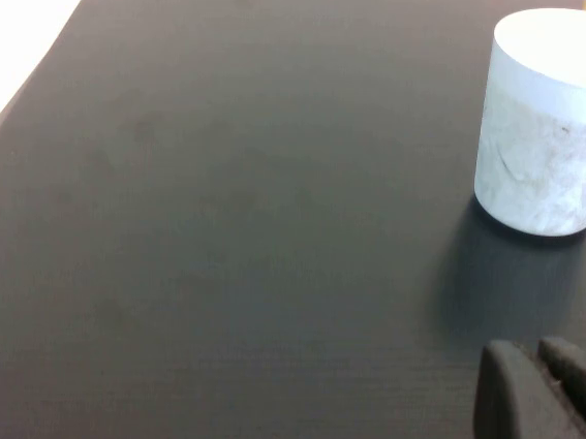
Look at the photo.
Question: Depth reading at the light blue cup at (548,127)? Roughly is fine.
Answer: The z-distance from the camera to the light blue cup at (548,127) is 27 cm.

Question: Depth reading at the spot at (24,208)? Roughly is fine.
Answer: The z-distance from the camera to the spot at (24,208) is 31 cm.

Question: Depth reading at the spot at (203,202)? Roughly is fine.
Answer: The z-distance from the camera to the spot at (203,202) is 32 cm.

Question: Depth reading at the spot at (491,240)? Roughly is fine.
Answer: The z-distance from the camera to the spot at (491,240) is 31 cm.

Question: Depth reading at the spot at (265,303)? Roughly is fine.
Answer: The z-distance from the camera to the spot at (265,303) is 27 cm.

Question: Depth reading at the spot at (255,313)? Roughly is fine.
Answer: The z-distance from the camera to the spot at (255,313) is 26 cm.

